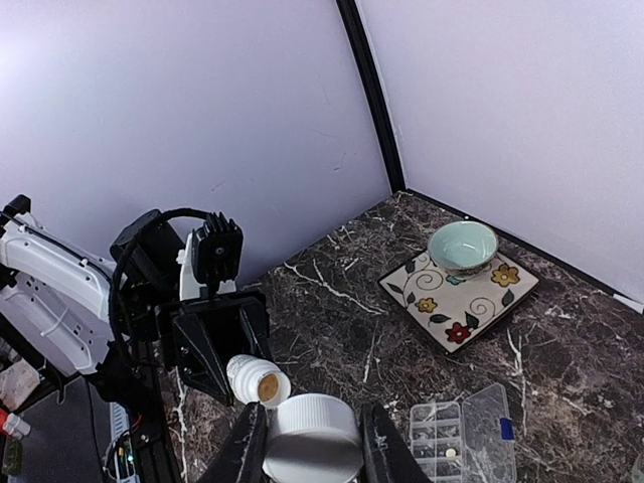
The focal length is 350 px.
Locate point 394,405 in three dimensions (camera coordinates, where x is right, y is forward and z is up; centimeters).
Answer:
(11.2, 42.6, -22.2)

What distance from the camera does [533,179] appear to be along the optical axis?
0.502 metres

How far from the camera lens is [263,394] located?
0.194 meters

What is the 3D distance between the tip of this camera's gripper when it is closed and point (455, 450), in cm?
36.5

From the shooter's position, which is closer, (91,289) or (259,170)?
(91,289)

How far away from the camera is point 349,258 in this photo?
70.8 centimetres

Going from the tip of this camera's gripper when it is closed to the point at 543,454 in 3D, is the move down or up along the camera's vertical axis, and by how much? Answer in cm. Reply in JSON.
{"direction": "down", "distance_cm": 20.0}

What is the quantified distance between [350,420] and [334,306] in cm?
53.6

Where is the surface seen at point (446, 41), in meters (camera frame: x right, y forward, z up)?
(0.235, 0.504, 0.352)

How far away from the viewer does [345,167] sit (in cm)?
81.6

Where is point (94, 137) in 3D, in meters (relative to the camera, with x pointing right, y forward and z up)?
(-0.405, 0.531, 0.195)

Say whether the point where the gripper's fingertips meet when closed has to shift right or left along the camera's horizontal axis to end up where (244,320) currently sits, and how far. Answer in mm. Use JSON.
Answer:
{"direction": "left", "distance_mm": 56}

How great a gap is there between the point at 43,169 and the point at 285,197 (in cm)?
52.0

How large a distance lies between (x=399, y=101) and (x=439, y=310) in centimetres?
47.0

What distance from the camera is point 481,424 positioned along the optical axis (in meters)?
0.357

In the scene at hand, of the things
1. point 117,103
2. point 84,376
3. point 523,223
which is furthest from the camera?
point 523,223

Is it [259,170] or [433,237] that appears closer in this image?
[433,237]

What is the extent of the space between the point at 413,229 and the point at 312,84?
382 mm

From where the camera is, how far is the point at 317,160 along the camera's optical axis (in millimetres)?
774

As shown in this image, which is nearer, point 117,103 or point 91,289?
point 91,289

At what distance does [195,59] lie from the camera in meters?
0.566

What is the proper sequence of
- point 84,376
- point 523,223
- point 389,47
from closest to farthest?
point 84,376
point 523,223
point 389,47

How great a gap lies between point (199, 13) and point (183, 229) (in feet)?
1.440

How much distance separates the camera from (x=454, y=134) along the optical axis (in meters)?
0.624

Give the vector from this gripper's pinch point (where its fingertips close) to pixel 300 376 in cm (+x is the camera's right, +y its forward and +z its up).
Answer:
(-1.9, 42.1, -15.9)

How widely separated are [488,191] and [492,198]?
16mm

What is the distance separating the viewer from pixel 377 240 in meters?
0.724
